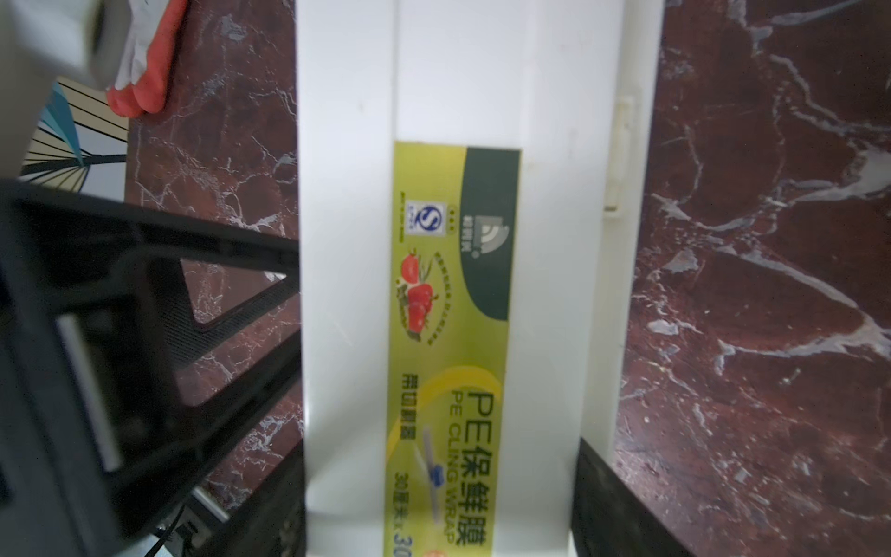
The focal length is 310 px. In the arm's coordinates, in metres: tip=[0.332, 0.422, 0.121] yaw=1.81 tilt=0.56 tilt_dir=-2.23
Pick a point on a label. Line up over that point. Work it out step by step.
Label: pixel (453, 184)
Where the gripper would land: (440, 453)
Gap right in the picture ≈ 0.012 m
Gap up in the picture ≈ 0.070 m
Picture right, in the arm's axes = (cos(yaw), sin(yaw)) = (cos(1.81), sin(1.81)) = (-0.237, 0.972)
Picture up, in the arm's axes = (-sin(yaw), cos(yaw)) = (-0.972, -0.237)
Move = gap right × picture right + gap up × picture up = 0.012 × (-0.237, 0.972) + 0.070 × (-0.972, -0.237) = (-0.071, -0.005) m
New position = tip + move = (0.332, 0.422) + (-0.071, -0.005) = (0.261, 0.417) m
Length of the move = √((-0.071)² + (-0.005)²) = 0.071 m
Already lined up (within 0.02 m)? 0.071 ≥ 0.02, so no
